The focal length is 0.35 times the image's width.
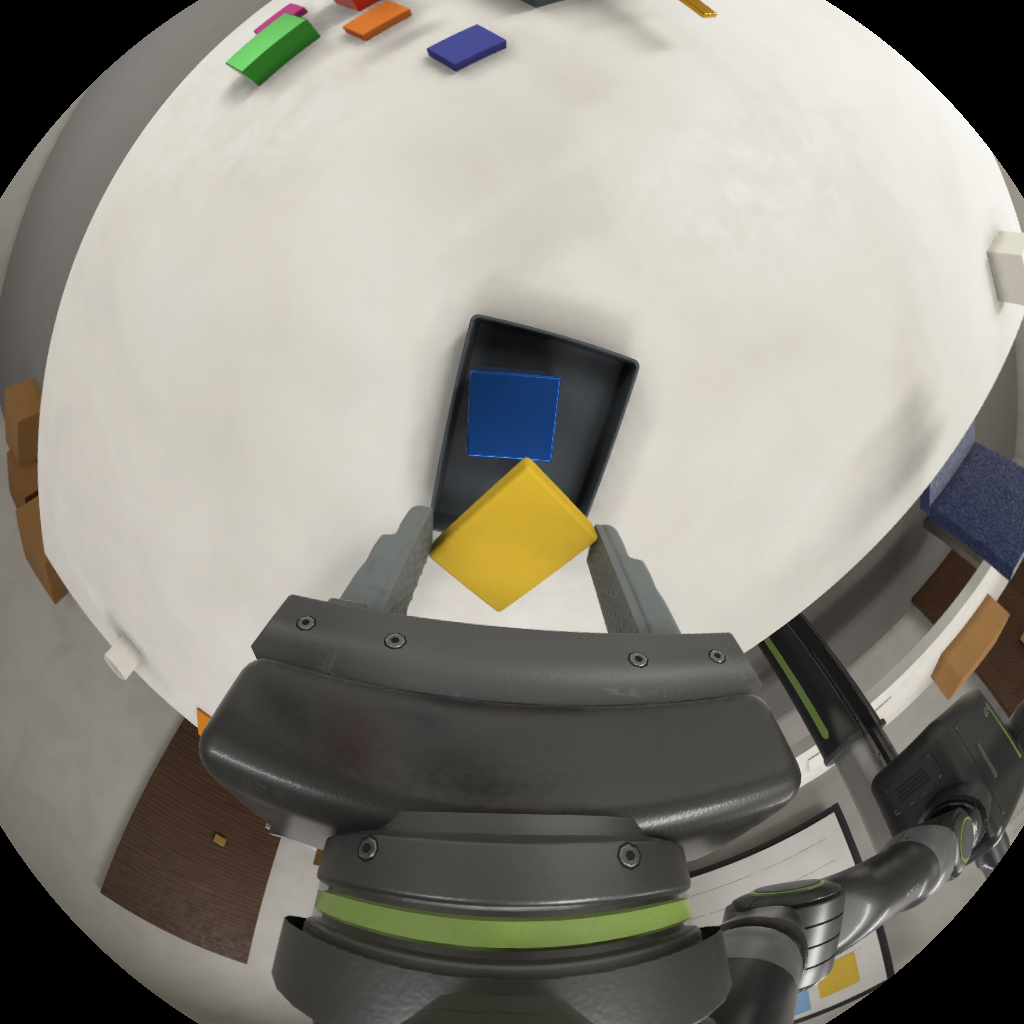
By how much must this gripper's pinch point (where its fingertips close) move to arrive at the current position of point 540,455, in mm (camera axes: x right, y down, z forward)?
(20, -49, 84)

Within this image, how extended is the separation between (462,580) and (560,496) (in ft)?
0.19

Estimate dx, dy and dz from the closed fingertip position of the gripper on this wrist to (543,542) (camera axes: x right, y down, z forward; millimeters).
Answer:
(13, 2, -14)

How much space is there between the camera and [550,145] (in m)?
0.19

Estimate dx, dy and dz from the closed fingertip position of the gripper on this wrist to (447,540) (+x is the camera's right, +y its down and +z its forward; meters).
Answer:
(-0.027, 0.002, -0.013)

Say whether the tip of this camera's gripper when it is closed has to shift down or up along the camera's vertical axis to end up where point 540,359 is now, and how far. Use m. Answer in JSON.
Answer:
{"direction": "up", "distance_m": 0.134}

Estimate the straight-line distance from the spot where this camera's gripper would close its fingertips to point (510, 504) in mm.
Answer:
25

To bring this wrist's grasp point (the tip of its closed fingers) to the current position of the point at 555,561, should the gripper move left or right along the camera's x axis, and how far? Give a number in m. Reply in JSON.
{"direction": "right", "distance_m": 0.019}

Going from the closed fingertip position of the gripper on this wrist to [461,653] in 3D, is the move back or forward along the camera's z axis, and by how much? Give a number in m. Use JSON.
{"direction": "back", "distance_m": 0.097}

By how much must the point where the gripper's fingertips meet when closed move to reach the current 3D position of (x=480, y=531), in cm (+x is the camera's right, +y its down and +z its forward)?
(-1.3, -0.2, -1.5)

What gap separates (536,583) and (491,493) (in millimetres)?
46

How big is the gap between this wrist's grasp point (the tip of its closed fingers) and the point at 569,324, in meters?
0.20

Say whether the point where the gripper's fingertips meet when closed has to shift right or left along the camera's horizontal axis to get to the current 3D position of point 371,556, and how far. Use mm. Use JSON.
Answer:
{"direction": "left", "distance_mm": 48}

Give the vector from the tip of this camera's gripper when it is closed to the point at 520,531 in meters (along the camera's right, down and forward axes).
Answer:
(0.003, -0.002, -0.016)

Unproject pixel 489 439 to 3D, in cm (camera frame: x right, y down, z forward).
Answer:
(-1.5, -4.9, 24.2)

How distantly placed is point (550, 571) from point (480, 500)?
0.04m

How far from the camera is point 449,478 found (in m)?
0.32

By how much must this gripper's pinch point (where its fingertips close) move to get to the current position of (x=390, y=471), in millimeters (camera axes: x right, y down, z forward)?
(-112, -48, 156)

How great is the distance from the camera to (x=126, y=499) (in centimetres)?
33.1

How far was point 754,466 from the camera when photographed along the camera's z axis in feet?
1.03
